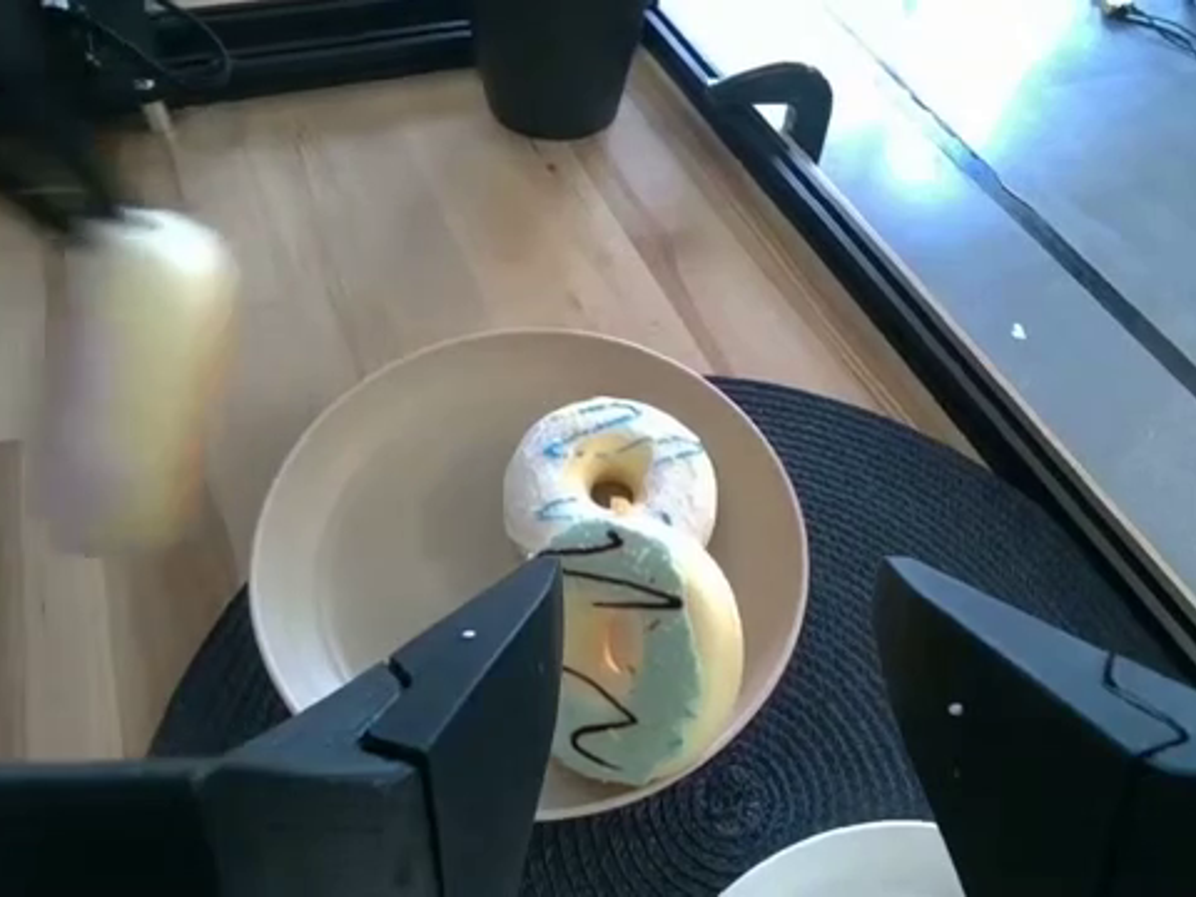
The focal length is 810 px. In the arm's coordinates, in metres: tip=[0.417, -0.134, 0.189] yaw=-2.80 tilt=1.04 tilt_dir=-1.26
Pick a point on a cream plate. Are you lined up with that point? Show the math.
Cream plate: pixel (322, 561)
Spot straight below the gripper: (650, 883)
Gap right in the picture ≈ -0.124 m
Gap up in the picture ≈ 0.099 m
Picture right, in the arm's axes = (cos(yaw), sin(yaw)) = (cos(-2.80), sin(-2.80)) = (-0.942, -0.335)
Picture up, in the arm's axes = (-sin(yaw), cos(yaw)) = (0.335, -0.942)
Move = gap right × picture right + gap up × picture up = -0.124 × (-0.942, -0.335) + 0.099 × (0.335, -0.942) = (0.150, -0.052) m
Target = tip + move = (0.417, -0.134) + (0.150, -0.052) = (0.567, -0.186) m
Length of the move = √(0.150² + (-0.052)²) = 0.159 m
Lined up (within 0.02 m)? 0.159 ≥ 0.02, so no
